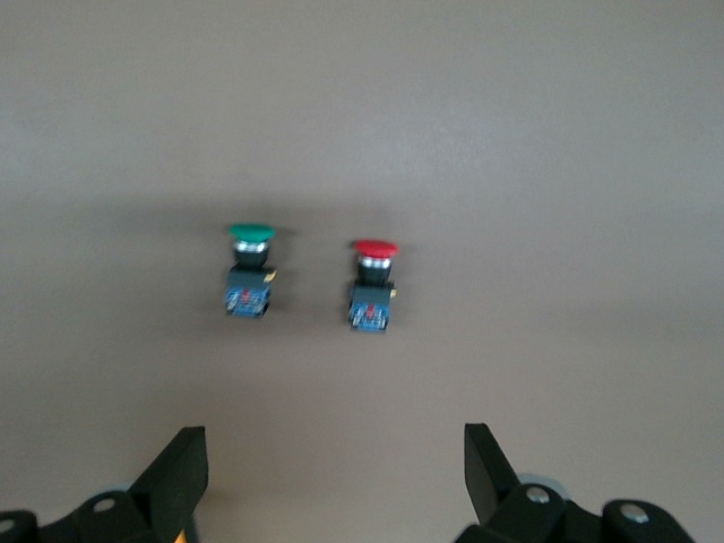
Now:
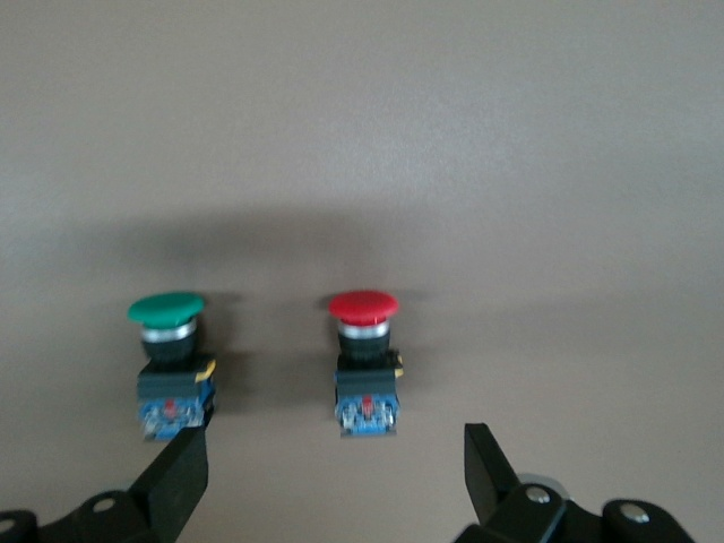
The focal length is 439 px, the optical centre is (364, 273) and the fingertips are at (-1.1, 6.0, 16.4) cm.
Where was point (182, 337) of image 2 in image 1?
[259, 251]
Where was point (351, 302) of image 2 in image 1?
[368, 244]
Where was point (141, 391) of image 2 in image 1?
[229, 281]
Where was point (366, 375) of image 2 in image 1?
[372, 290]
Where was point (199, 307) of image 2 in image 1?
[273, 234]
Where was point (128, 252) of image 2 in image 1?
[230, 193]
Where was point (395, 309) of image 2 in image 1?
[396, 253]
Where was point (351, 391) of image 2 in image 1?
[361, 300]
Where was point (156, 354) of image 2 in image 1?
[242, 259]
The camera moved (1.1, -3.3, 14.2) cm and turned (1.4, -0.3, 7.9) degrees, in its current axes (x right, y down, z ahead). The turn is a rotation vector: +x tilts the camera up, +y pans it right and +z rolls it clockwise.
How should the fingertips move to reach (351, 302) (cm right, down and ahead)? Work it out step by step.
In image 1: (368, 244)
Lens distortion: small
With the camera's turn undone = (368, 244) rotated by (-1.4, 0.3, -7.9) degrees = (367, 254)
Disparity in y = 254 - 302 = -48 px
Pixels from centre = 254 - 273 = -19 px
Depth = (focal length × move down - pixels from centre × move ahead) / disparity = (439 × (-3.3) - (-19) × 14.2) / (-48) = (-1448.7 - (-269.8)) / (-48) = -1178.9 / (-48) = 24.6 cm
Right of the camera = (x - centre x) × depth / focal length = (351 - 364) × 24.6 / 439 = -0.7 cm
Down from the camera = (y - centre y) × depth / focal length = (302 - 273) × 24.6 / 439 = 1.6 cm
From the fingertips = (right, down, depth) - fingertips = (-0.7, 1.6, 24.6) - (-1.1, 6.0, 16.4) = (0.4, -4.4, 8.2) cm
Is that point where the fingertips would close? no
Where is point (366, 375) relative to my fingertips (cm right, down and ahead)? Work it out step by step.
In image 1: (372, 290)
Lens distortion: small
With the camera's turn undone = (372, 290) rotated by (-1.4, 0.3, -7.9) degrees = (377, 299)
Disparity in y = 299 - 375 = -76 px
Pixels from centre = 299 - 273 = 26 px
Depth = (focal length × move down - pixels from centre × move ahead) / disparity = (439 × (-3.3) - 26 × 14.2) / (-76) = (-1448.7 - 369.2) / (-76) = -1817.9 / (-76) = 23.9 cm
Right of the camera = (x - centre x) × depth / focal length = (366 - 364) × 23.9 / 439 = 0.1 cm
Down from the camera = (y - centre y) × depth / focal length = (375 - 273) × 23.9 / 439 = 5.6 cm
From the fingertips = (right, down, depth) - fingertips = (0.1, 5.6, 23.9) - (-1.1, 6.0, 16.4) = (1.2, -0.4, 7.5) cm
Is that point where the fingertips would close? no
